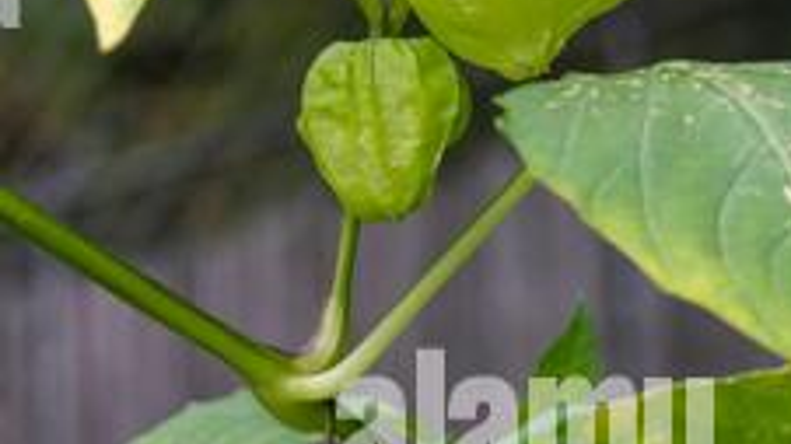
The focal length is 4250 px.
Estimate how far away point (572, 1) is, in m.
0.49
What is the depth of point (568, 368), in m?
0.55
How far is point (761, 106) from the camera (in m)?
0.48
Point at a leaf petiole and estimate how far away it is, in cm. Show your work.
Position in the image: (404, 309)
Edge pixels: (292, 403), (533, 183)
Apparent size = √((533 - 292)² + (403 - 183)²) = 326 px
Physical size ≈ 3.9 cm
Distance from the camera = focal length × physical size / apparent size = 4250 × 3.9 / 326 = 50.8 cm
